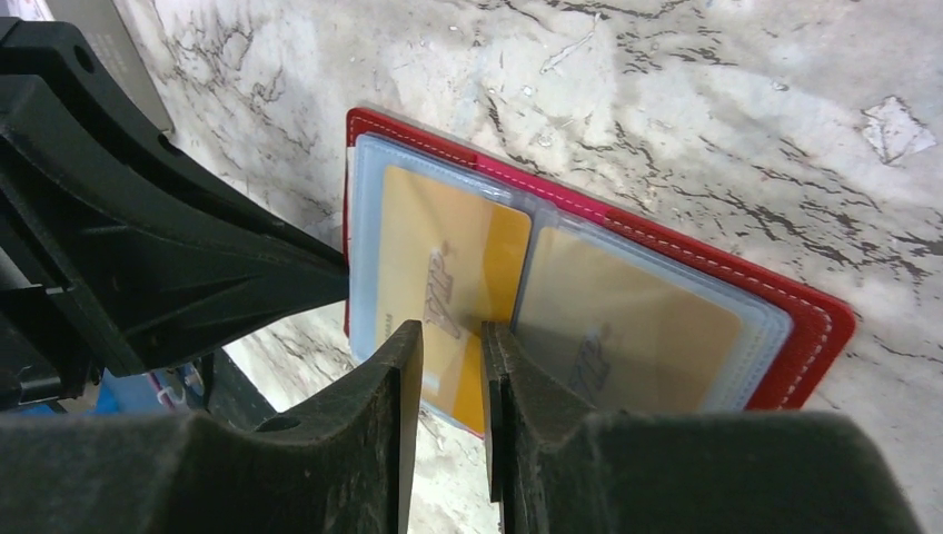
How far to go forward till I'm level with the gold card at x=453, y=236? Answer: 0.023 meters
